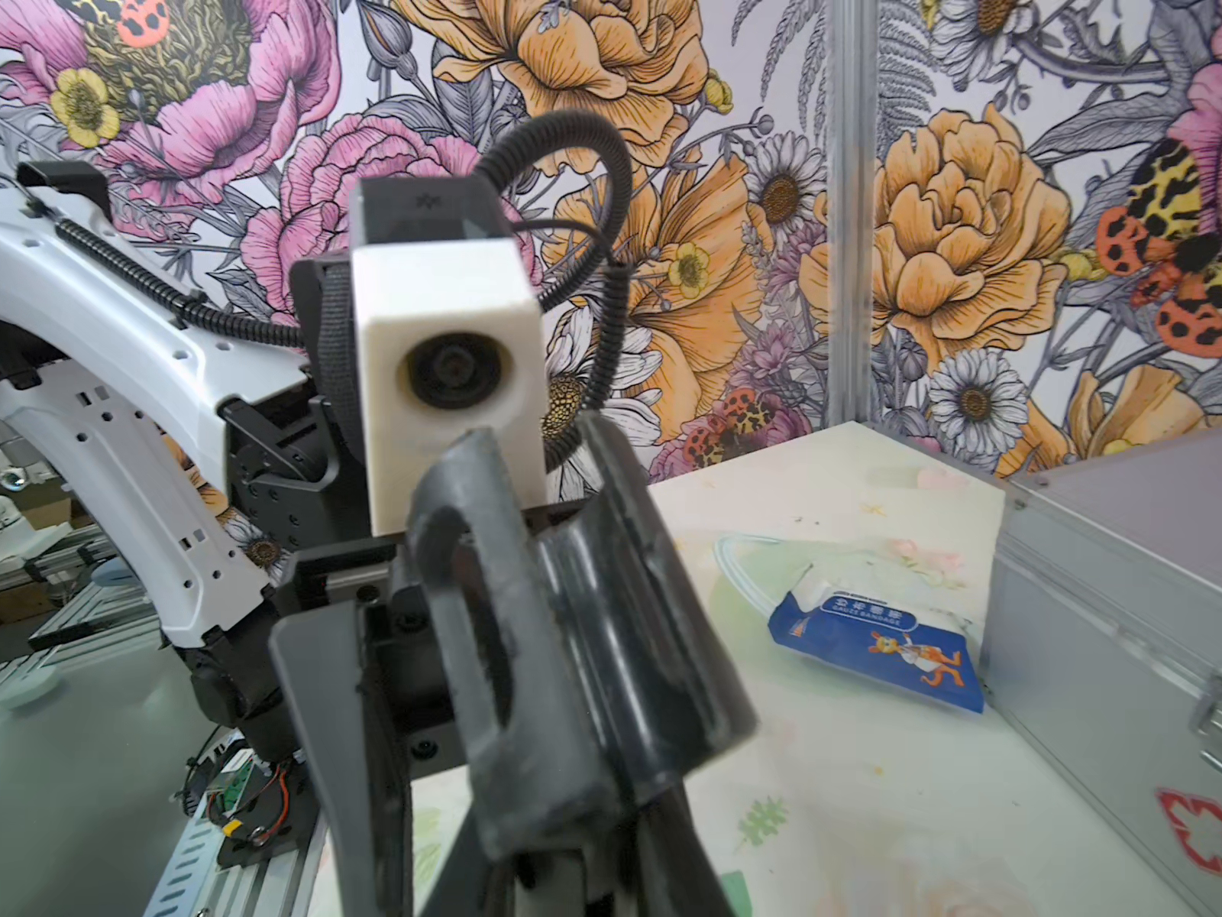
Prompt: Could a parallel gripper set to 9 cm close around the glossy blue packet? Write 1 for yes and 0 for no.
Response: 1

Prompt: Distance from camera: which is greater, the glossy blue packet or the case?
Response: The glossy blue packet

